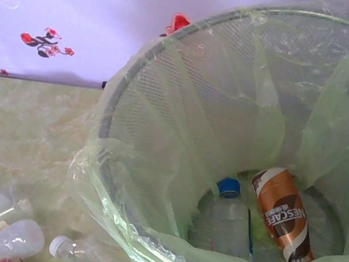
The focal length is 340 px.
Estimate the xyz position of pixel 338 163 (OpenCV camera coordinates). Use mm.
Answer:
(181, 35, 359)

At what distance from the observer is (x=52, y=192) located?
0.596 m

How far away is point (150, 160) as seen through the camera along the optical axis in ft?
1.044

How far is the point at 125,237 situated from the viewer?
0.212 meters

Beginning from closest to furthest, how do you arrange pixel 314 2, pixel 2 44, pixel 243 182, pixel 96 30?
1. pixel 314 2
2. pixel 243 182
3. pixel 96 30
4. pixel 2 44

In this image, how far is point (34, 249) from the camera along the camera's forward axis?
1.663 feet

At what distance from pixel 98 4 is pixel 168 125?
1.095 feet

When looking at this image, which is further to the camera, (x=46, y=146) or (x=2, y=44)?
(x=2, y=44)

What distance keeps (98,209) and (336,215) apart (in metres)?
0.359

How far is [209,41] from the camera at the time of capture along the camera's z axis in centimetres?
33.6

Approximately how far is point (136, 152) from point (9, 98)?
1.976ft

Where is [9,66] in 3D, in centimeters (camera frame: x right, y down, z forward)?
(-38.3, -14.8, 82.0)

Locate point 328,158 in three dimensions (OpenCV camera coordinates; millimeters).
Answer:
(174, 31, 369)

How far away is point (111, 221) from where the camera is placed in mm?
221

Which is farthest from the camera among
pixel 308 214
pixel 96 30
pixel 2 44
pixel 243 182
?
pixel 2 44

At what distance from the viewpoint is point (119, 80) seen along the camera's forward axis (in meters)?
0.300

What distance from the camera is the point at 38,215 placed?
57.4 cm

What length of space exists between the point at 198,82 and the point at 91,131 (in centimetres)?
13.8

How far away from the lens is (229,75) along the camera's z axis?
364 millimetres

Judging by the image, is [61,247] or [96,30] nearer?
[61,247]

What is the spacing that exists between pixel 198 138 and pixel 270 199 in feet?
0.446

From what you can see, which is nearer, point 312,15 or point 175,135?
point 312,15

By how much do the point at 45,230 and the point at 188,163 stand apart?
0.984 feet
